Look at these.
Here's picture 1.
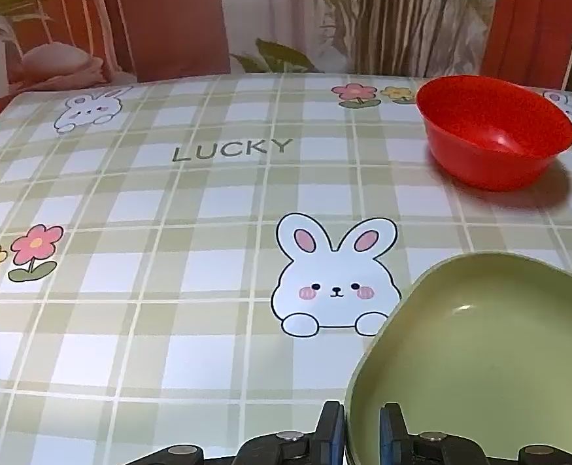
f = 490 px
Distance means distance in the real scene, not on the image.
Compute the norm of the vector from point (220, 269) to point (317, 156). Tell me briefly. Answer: Around 123 millimetres.
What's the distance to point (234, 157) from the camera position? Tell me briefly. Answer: I'd estimate 349 millimetres.
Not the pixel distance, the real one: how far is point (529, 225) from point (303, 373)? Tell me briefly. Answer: They're about 179 millimetres apart.
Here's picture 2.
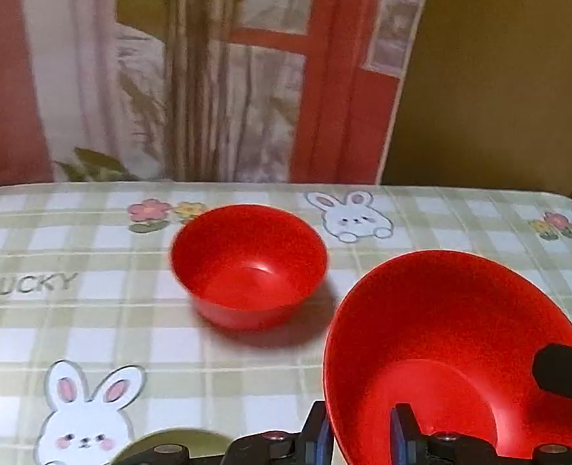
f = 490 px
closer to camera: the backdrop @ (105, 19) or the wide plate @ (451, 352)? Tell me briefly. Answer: It's the wide plate.
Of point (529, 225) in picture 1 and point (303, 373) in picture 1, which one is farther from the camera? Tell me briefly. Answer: That's point (529, 225) in picture 1.
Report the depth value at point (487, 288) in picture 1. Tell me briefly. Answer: I'd say 194 millimetres.
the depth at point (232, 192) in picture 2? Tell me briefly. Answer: Approximately 485 millimetres.
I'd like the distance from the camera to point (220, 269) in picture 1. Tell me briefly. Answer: About 268 millimetres.
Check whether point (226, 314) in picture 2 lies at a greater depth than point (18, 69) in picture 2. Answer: No
